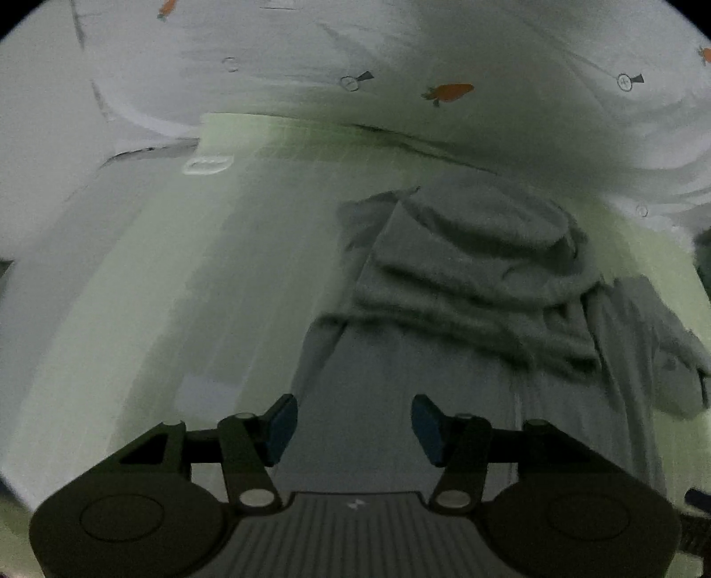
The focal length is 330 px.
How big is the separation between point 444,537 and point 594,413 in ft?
0.994

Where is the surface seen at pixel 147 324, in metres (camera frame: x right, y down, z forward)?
(-0.228, 0.011, 0.307)

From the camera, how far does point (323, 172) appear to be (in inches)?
18.46

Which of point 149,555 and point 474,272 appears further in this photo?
point 474,272

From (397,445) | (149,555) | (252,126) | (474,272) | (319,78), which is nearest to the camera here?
(149,555)

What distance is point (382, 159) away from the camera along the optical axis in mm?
495

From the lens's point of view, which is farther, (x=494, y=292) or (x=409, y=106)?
(x=409, y=106)

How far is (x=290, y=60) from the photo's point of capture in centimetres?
38.7

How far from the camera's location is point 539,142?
1.344 ft

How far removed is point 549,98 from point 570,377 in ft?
1.238

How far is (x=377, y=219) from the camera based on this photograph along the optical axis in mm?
399

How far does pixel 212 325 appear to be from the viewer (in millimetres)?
309

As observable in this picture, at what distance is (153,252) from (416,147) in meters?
0.438

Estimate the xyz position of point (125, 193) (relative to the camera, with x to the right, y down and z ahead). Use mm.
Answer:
(-422, -219, 461)

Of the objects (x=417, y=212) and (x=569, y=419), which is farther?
(x=417, y=212)

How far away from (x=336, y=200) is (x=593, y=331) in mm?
359

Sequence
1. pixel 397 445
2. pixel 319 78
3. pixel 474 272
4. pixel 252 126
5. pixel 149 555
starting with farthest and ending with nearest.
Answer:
pixel 252 126 → pixel 319 78 → pixel 474 272 → pixel 397 445 → pixel 149 555

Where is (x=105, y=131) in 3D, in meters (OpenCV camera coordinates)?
(-0.572, -0.413, 0.497)

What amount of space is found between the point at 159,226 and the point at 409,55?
0.428 m

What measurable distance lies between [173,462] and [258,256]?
1.050 ft

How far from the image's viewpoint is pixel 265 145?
525 millimetres

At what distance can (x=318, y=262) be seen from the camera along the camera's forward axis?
1.184 feet

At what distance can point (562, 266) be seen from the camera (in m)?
0.307
